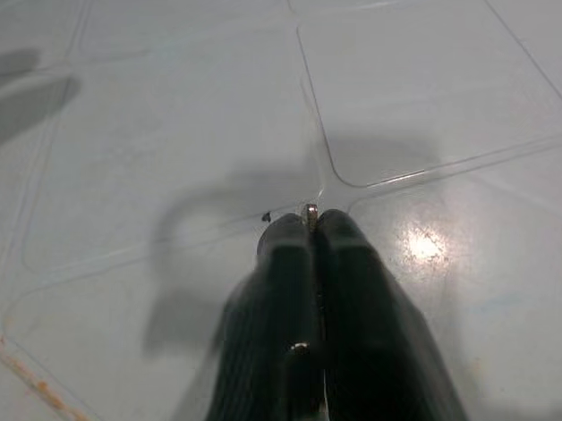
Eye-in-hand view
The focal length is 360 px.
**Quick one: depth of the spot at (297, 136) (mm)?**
~143 millimeters.

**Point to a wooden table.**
This image doesn't seem to have a wooden table in it.

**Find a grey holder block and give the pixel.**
I don't see any grey holder block in this image.

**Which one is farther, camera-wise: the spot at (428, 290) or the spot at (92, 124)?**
The spot at (92, 124).

